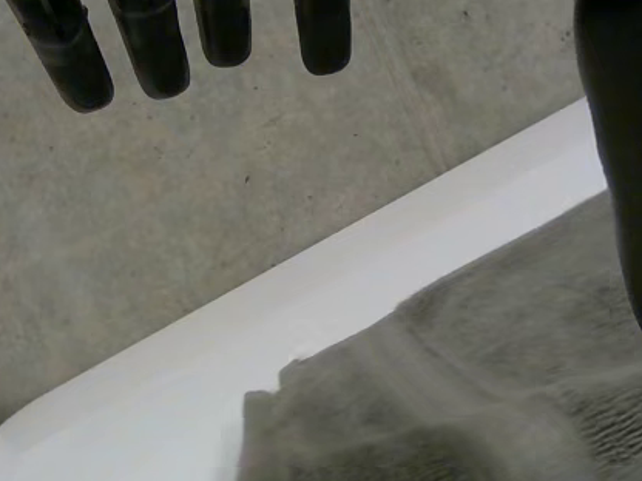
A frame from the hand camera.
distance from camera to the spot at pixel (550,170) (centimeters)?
Approximately 53.3 cm.
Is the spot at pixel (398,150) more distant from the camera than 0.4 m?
Yep
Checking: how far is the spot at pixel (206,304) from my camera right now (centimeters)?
It's roughly 67.3 cm from the lens.
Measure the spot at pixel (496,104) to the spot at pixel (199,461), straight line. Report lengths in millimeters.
It's about 548 mm.
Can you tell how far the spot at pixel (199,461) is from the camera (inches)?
13.2 in from the camera.
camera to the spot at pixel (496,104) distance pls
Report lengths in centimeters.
71.5 cm, roughly.
